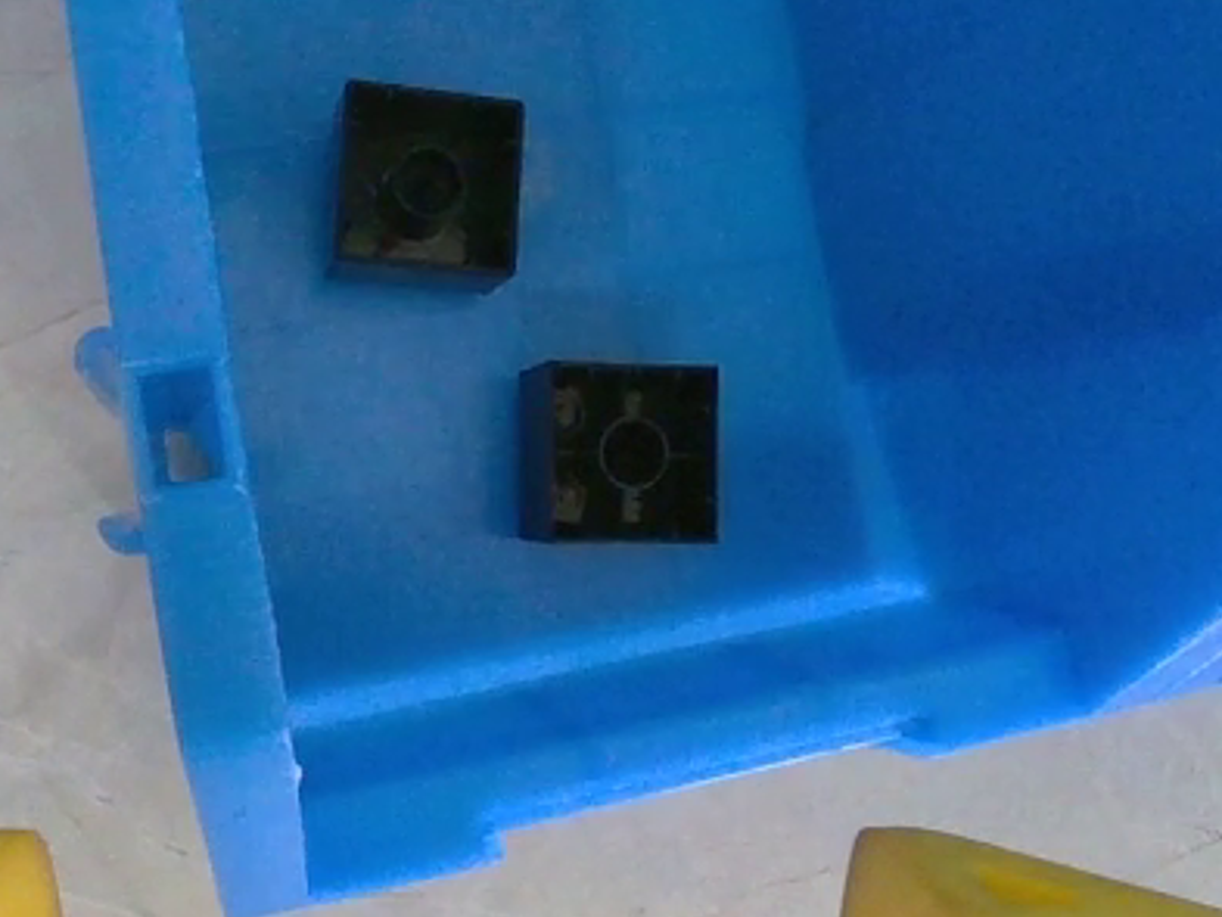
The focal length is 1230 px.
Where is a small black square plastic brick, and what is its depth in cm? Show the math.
Location: (620, 439)
Endpoints: (523, 452), (716, 452)
Span in the image = 716 - 523 = 193 px
True span ~ 3.5 cm
Distance from the camera = focal length * true span / span in the image = 1230 * 3.5 / 193 = 22.3 cm
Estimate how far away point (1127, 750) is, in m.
0.264
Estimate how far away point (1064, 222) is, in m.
0.189
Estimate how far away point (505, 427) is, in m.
0.234
